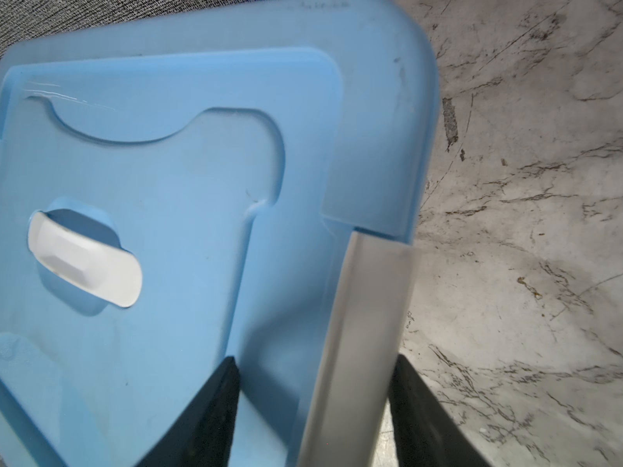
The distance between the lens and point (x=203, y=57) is 10.4 centimeters.
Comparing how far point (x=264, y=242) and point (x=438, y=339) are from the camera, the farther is point (x=438, y=339).
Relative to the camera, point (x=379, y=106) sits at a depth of 7.3 centimeters.
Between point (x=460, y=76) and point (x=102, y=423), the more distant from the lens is point (x=460, y=76).
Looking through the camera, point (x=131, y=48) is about 12.3 centimeters away.
